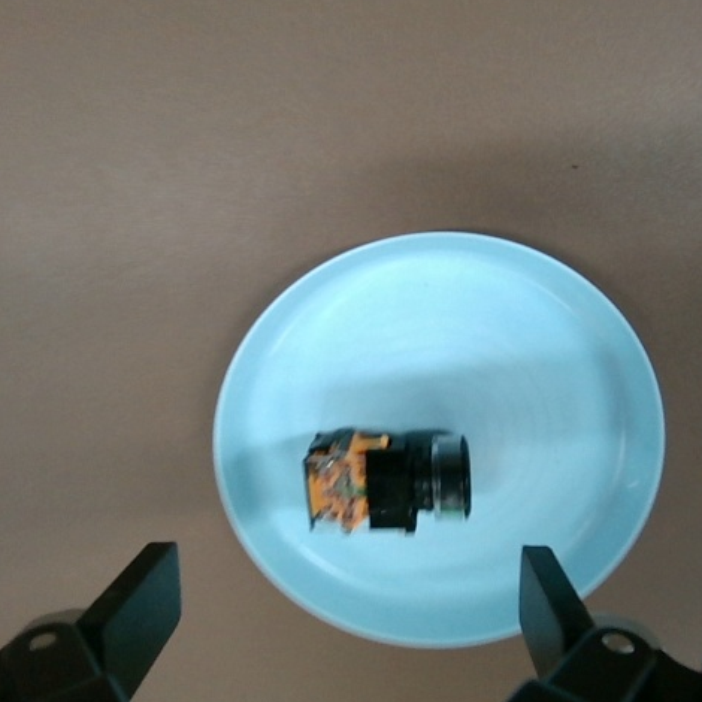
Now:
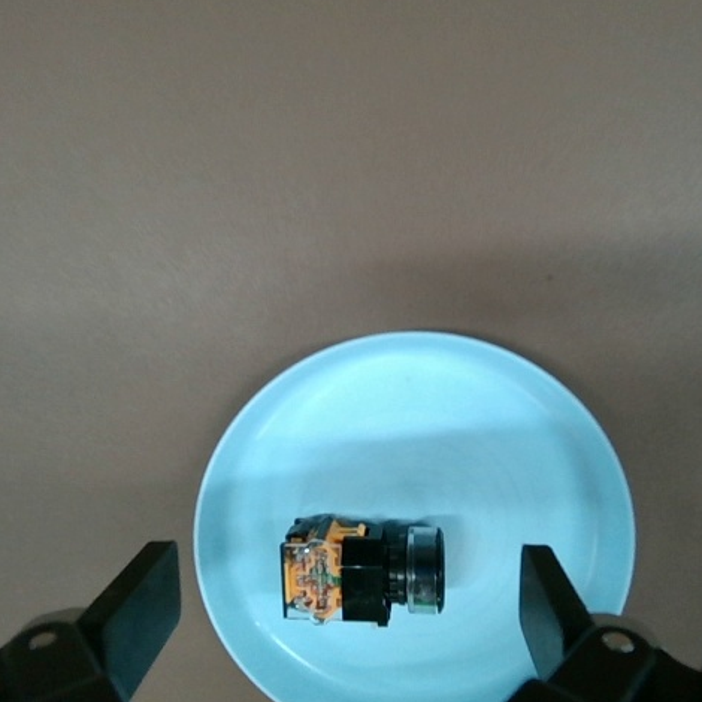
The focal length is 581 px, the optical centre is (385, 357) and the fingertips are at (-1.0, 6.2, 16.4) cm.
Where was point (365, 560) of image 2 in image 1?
[390, 471]
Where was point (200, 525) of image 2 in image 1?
[220, 443]
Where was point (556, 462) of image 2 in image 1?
[583, 365]
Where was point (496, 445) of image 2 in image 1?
[521, 350]
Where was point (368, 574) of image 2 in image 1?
[393, 484]
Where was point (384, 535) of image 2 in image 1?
[407, 446]
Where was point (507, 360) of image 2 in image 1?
[531, 260]
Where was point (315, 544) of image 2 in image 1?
[338, 457]
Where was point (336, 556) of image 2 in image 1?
[360, 468]
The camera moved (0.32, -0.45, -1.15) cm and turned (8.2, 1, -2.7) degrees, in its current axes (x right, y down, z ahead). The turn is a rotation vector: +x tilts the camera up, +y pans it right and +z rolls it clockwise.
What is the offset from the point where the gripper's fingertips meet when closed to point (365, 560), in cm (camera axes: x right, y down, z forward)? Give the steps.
Same point in image 1: (390, 471)
Lens distortion: small
Corrected for the turn = (390, 471) rotated by (-8.2, -1, 2.7) degrees = (372, 560)
Parallax in x = 372 - 365 = 7 px, too small to triangulate
Estimated depth ~ 23.3 cm
Right of the camera = (x - centre x) * depth / focal length = (365 - 385) * 23.3 / 581 = -0.8 cm
Down from the camera = (y - centre y) * depth / focal length = (560 - 357) * 23.3 / 581 = 8.1 cm
From the fingertips = (right, down, depth) - fingertips = (-0.8, 8.1, 23.3) - (-1.0, 6.2, 16.4) = (0.2, 1.9, 6.9) cm
Between the fingers? no
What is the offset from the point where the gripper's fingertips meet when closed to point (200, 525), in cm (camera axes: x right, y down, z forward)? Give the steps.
Same point in image 1: (220, 443)
Lens distortion: small
Corrected for the turn = (220, 443) rotated by (-8.2, -1, 2.7) degrees = (198, 523)
Parallax in x = 198 - 200 = -2 px, too small to triangulate
Estimated depth ~ 24.4 cm
Right of the camera = (x - centre x) * depth / focal length = (200 - 385) * 24.4 / 581 = -7.8 cm
Down from the camera = (y - centre y) * depth / focal length = (525 - 357) * 24.4 / 581 = 7.1 cm
From the fingertips = (right, down, depth) - fingertips = (-7.8, 7.1, 24.4) - (-1.0, 6.2, 16.4) = (-6.8, 0.9, 8.0) cm
Between the fingers? no
